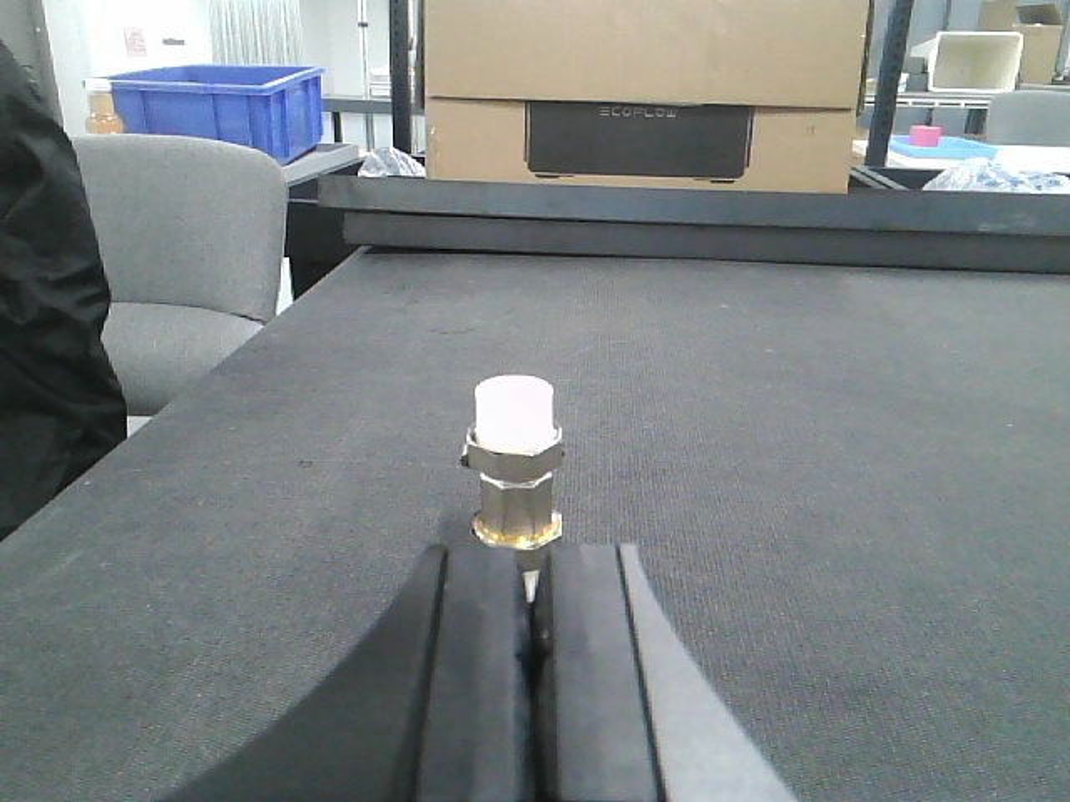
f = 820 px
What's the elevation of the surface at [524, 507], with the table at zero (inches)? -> Roughly 1.5 inches
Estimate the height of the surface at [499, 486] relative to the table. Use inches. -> Roughly 2.0 inches
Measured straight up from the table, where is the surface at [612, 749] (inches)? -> Roughly 6.7 inches
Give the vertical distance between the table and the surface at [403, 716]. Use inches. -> Roughly 6.7 inches
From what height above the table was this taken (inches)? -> Roughly 9.0 inches
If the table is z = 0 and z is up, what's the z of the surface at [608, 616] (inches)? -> Roughly 6.7 inches
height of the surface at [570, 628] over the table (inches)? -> Roughly 6.7 inches
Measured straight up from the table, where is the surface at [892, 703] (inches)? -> Roughly 0.0 inches
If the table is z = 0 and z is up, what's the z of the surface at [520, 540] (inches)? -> Roughly 0.7 inches
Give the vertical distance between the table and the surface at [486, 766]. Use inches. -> Roughly 6.7 inches
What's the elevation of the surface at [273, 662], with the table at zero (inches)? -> Roughly 0.0 inches
